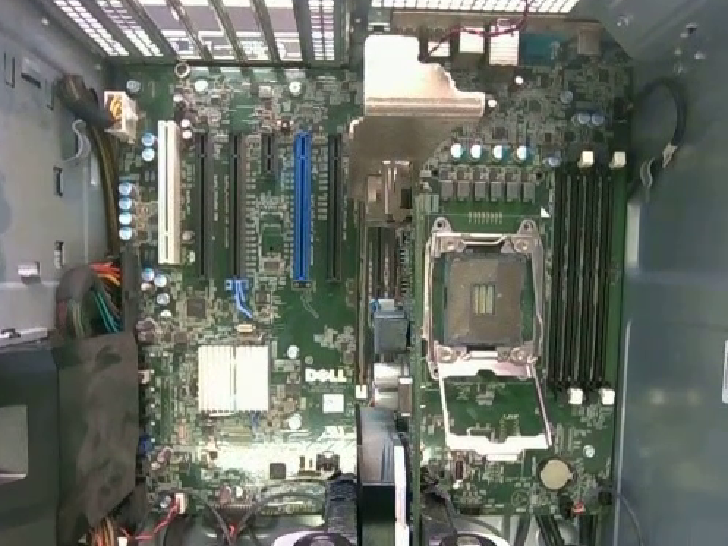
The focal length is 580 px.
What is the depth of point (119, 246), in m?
0.357
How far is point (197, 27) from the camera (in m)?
0.304
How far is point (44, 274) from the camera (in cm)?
28.9
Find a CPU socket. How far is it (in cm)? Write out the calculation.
Position in the image: (482, 293)
Endpoints: (482, 370), (484, 232)
Apparent span = √((484 − 482)² + (370 − 232)²) = 138 px
True span ≈ 8.7 cm
Depth = focal length × true span ÷ apparent span = 580 × 8.7 ÷ 138 = 36.6 cm
